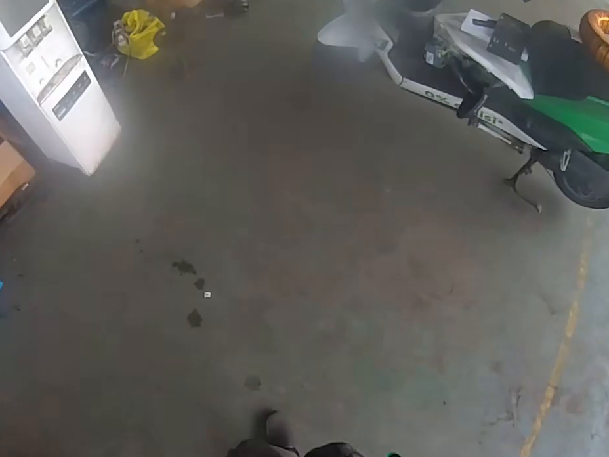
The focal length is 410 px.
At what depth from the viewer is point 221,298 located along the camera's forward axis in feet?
4.978

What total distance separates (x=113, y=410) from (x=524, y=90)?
6.787 feet

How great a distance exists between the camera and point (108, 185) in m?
1.760

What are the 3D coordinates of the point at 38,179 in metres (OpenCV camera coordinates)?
(-1.343, -0.279, 1.739)

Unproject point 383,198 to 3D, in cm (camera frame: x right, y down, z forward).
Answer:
(34.7, -13.4, 176.4)

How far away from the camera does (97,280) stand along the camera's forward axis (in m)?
1.580

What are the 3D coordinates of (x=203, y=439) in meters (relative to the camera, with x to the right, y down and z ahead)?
(-0.355, 0.769, 1.301)

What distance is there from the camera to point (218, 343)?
146.6cm

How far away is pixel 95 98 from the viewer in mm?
1556

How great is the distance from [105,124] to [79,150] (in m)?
0.181

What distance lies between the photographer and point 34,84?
126.5cm

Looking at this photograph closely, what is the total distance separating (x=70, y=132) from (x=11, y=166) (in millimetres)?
395

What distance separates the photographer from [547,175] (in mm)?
1775

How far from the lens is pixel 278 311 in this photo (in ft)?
4.934

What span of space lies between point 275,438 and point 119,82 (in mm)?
2108

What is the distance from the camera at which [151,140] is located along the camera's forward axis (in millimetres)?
1892
